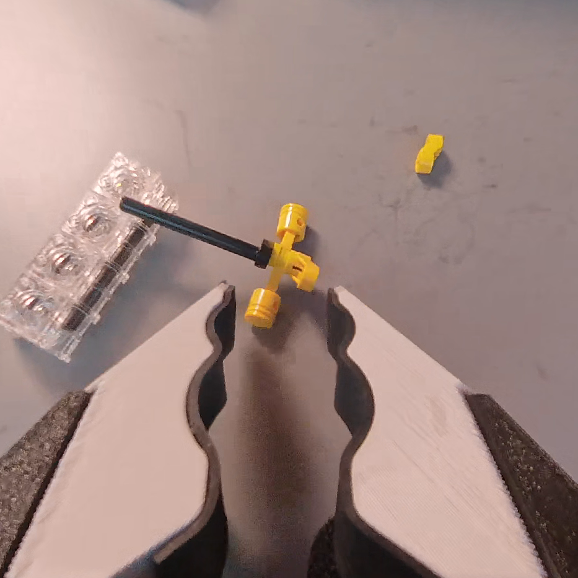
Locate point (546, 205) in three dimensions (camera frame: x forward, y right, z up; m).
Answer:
(0.190, 0.096, 0.029)

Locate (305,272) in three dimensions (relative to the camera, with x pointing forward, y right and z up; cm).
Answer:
(15.7, 0.5, 0.4)

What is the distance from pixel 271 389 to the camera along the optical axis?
0.16 meters

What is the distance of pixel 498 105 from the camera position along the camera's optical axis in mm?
209

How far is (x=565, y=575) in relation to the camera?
0.06 metres

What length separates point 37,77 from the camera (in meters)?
0.20

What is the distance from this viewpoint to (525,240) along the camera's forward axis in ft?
0.60

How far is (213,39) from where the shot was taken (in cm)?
21.5

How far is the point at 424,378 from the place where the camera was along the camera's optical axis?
0.10m

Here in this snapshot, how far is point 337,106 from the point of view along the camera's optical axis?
20.4 cm

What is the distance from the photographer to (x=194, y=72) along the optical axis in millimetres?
207
